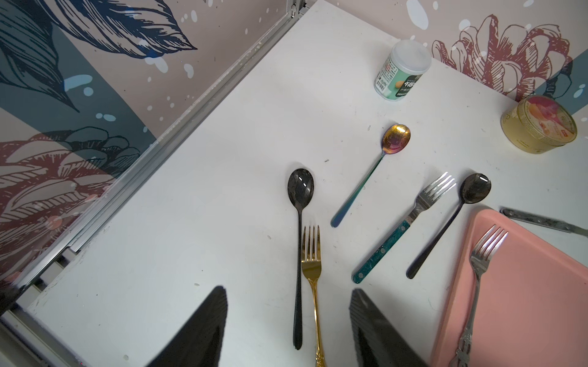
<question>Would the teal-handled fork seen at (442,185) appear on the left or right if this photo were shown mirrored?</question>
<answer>Left.</answer>
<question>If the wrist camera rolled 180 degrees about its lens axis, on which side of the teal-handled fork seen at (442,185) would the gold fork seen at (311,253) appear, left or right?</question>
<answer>Right.</answer>
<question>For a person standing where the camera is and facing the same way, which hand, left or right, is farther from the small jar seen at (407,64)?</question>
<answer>Left.</answer>
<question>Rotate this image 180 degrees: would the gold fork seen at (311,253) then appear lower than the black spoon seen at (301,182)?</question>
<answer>No.</answer>
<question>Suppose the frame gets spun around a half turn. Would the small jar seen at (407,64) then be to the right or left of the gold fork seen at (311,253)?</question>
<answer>Left.</answer>
